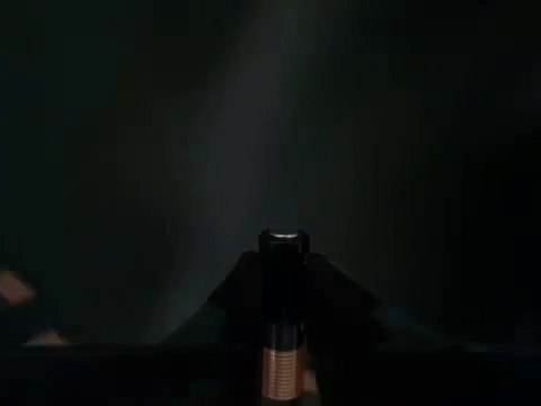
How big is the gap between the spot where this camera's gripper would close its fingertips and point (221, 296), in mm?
37

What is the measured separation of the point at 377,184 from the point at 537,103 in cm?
22.9

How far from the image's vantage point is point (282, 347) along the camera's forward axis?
4.05 inches

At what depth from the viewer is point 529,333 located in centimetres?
41.5

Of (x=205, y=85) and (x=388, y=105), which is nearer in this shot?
(x=205, y=85)

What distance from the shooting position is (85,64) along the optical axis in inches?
11.17

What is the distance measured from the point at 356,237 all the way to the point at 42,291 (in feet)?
0.896

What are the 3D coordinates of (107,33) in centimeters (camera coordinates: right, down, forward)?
(-13.4, -13.9, 29.0)

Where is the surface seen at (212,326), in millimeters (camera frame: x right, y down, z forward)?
(-10, 21, 62)

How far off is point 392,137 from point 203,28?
8.14 inches

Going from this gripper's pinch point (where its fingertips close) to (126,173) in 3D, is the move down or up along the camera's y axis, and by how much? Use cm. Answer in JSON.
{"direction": "up", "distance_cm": 4.4}

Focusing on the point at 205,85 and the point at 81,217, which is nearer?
the point at 81,217

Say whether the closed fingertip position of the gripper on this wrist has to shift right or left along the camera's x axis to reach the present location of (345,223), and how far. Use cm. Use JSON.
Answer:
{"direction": "right", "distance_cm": 6.7}

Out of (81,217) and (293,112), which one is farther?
(293,112)

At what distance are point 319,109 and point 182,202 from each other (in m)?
0.154

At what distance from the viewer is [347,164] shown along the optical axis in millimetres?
354

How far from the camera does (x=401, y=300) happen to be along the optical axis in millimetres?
366

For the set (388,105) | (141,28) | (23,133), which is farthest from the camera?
(388,105)

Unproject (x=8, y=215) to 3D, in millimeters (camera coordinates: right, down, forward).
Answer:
(-199, 10, 262)

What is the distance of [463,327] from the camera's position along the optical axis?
38.7 cm

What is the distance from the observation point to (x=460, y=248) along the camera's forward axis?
39.0 cm

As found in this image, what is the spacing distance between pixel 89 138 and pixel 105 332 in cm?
15.5

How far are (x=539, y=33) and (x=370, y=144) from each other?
262 mm

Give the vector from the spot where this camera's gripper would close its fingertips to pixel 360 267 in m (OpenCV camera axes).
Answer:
(0.082, 0.042, 0.243)

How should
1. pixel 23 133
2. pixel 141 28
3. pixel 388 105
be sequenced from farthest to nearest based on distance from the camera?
pixel 388 105, pixel 141 28, pixel 23 133

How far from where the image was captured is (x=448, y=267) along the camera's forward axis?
1.262ft

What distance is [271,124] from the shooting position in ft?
1.086
